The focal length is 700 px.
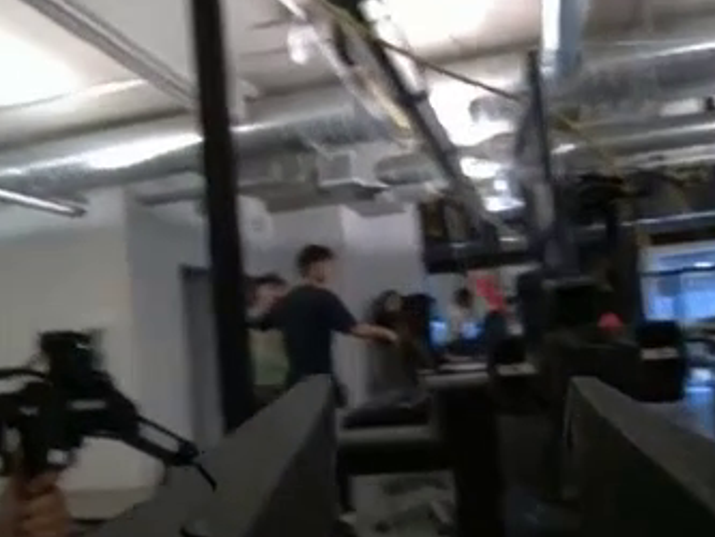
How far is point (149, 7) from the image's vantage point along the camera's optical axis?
3862mm

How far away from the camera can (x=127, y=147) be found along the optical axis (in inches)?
199.87

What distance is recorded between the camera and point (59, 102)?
4921 millimetres

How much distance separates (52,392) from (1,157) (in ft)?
16.222

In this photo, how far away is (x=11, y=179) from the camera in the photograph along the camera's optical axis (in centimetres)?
543.5

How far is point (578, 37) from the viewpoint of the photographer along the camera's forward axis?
13.035ft

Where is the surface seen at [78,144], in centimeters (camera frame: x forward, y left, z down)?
(513.2, 201.2, -89.0)

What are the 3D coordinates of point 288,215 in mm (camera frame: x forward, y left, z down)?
(5888, 568, -437)

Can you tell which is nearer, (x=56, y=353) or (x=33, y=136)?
(x=56, y=353)

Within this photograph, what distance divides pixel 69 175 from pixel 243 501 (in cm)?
587.6

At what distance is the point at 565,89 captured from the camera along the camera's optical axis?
4.643 meters

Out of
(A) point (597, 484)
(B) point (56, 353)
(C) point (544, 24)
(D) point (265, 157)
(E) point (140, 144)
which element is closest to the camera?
(A) point (597, 484)

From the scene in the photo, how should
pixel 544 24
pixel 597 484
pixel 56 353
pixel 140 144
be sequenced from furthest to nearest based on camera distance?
pixel 140 144, pixel 544 24, pixel 56 353, pixel 597 484

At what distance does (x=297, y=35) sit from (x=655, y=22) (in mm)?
2251

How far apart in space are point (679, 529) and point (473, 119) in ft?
17.105

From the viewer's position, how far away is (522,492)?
1.076 metres

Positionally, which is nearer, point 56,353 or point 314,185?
point 56,353

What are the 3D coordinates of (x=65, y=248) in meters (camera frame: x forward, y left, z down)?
(5.883, 2.422, -0.167)

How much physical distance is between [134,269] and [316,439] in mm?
6050

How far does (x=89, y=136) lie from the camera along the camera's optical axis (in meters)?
5.126

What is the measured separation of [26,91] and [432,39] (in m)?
2.682

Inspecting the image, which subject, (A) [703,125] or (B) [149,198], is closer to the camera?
(A) [703,125]

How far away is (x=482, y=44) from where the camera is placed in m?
4.379
